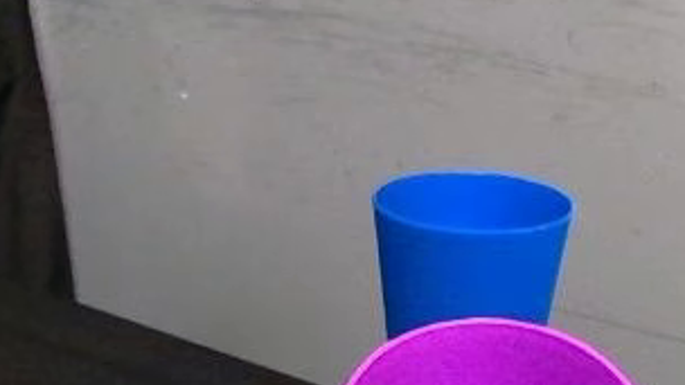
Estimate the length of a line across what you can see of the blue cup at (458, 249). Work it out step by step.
Physical span ~ 5.9 cm
Edge pixels: (376, 257), (567, 240)
Span in the image = sqrt((567 - 376)**2 + (257 - 240)**2) = 192 px
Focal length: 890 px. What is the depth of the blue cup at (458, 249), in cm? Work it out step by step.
Distance = focal length * physical span / span in the image = 890 * 5.9 / 192 = 27.3 cm
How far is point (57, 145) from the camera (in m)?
1.004
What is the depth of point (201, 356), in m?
0.534
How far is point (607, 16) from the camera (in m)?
0.649
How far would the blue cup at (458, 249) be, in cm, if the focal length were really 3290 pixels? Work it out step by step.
Distance = focal length * physical span / span in the image = 3290 * 5.9 / 192 = 101.1 cm
